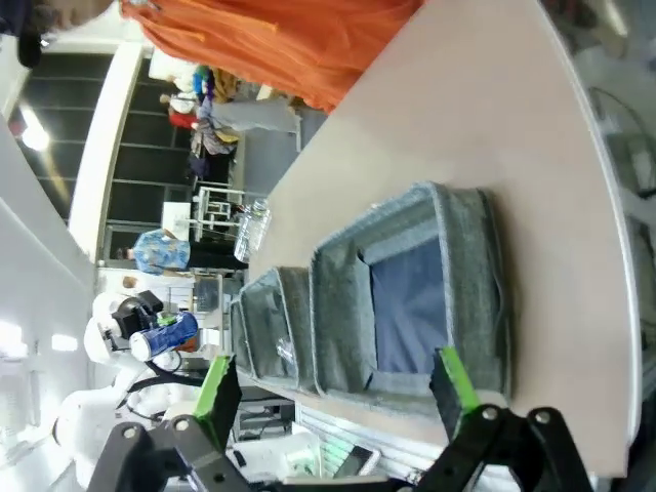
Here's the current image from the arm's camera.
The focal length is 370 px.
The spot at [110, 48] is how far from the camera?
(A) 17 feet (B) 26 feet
A
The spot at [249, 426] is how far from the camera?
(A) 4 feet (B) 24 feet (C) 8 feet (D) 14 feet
C
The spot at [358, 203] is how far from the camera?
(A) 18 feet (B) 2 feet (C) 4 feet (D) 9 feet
B
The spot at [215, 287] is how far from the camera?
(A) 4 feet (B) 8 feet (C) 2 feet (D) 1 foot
B
